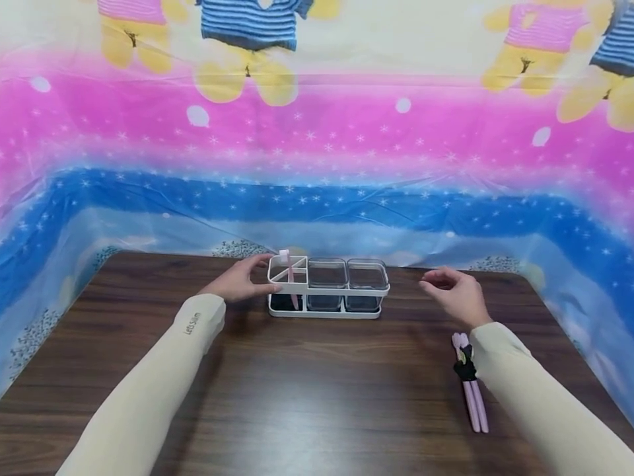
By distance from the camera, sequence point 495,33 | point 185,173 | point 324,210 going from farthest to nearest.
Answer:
point 324,210 → point 185,173 → point 495,33

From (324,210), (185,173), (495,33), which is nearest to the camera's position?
(495,33)

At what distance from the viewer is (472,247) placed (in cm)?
78.1

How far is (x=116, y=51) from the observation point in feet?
1.69

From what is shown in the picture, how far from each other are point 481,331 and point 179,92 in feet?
2.07

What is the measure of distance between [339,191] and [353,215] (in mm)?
75

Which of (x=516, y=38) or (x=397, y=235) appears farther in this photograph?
(x=397, y=235)

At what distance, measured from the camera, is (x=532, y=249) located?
31.87 inches

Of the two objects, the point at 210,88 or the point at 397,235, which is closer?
the point at 210,88

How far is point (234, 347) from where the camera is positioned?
23.24 inches

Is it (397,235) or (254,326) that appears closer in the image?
(254,326)

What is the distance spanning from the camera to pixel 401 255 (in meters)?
0.79

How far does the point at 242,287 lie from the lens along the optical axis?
1.770ft

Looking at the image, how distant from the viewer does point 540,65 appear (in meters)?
0.56

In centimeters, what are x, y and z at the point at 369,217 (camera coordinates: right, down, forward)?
(11.7, -5.1, 74.3)

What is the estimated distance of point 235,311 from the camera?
2.161 ft

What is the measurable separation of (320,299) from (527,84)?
22.04 inches

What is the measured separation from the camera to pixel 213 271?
737 mm

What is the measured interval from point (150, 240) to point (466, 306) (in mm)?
672

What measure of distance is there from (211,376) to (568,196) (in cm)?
81.7

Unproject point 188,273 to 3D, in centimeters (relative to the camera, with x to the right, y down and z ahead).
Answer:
(-28.6, 8.7, 72.4)

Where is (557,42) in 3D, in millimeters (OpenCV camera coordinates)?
(379, -343, 541)

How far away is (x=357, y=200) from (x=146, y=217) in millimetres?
465
